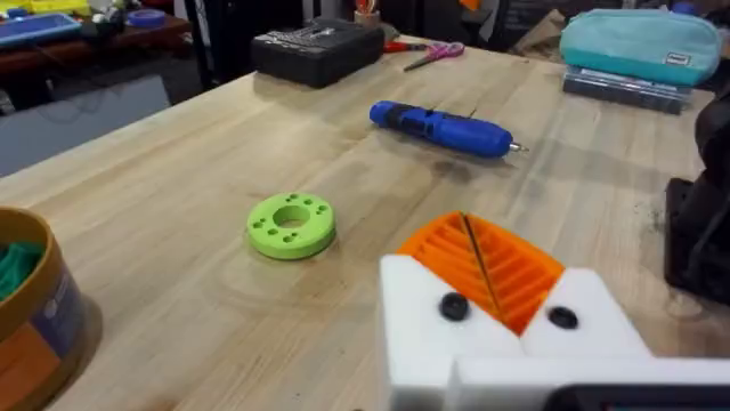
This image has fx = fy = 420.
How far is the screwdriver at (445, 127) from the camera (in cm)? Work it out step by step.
True span ≈ 4.5 cm
Opposite edges: (441, 145), (449, 113)
Span in pixels = √((449 - 441)² + (145 - 113)²) = 33 px
Distance = focal length · true span / span in pixels = 420 · 4.5 / 33 = 57.3 cm
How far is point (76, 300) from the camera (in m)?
0.304
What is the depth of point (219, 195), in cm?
48.2
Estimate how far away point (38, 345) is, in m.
0.262
